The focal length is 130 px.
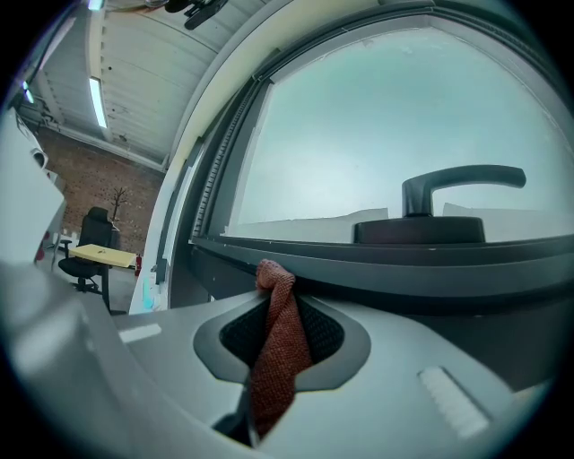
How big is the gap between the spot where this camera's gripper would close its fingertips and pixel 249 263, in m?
0.045

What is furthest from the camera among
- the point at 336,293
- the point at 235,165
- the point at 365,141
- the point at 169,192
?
the point at 169,192

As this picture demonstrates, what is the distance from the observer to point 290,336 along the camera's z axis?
81 millimetres

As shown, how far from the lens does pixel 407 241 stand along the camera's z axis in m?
0.087

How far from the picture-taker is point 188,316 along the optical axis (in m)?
0.050

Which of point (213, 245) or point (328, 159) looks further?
point (328, 159)

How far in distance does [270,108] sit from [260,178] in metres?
0.357

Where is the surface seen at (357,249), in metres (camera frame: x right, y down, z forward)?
(0.052, 0.018, 0.093)

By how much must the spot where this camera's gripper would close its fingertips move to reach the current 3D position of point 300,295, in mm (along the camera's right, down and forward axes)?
(16, -2, -15)

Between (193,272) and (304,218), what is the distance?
306 millimetres

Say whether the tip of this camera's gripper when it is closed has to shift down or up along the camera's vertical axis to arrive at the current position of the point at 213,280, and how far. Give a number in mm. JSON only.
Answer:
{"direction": "down", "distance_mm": 37}

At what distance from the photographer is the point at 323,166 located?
22.0cm

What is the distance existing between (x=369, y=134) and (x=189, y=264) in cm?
48.6

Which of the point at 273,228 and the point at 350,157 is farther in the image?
the point at 273,228

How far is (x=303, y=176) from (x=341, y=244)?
0.164m

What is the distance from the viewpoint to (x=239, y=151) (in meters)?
0.392

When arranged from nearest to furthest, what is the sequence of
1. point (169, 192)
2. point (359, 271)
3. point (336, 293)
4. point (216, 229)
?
point (359, 271)
point (336, 293)
point (216, 229)
point (169, 192)

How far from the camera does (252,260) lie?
0.133 m

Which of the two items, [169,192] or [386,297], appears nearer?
[386,297]

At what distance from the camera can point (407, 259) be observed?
69 millimetres

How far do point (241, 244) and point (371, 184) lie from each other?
0.627 ft

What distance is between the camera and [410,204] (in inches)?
3.70

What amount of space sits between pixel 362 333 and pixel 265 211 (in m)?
0.268

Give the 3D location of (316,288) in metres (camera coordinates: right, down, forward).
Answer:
(0.022, 0.049, 0.100)

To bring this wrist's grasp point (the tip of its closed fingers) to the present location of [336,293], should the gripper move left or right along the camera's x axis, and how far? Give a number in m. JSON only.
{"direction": "right", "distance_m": 0.044}

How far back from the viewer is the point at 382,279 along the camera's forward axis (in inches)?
2.43

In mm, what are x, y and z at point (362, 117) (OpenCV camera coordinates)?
(131, -188, 184)
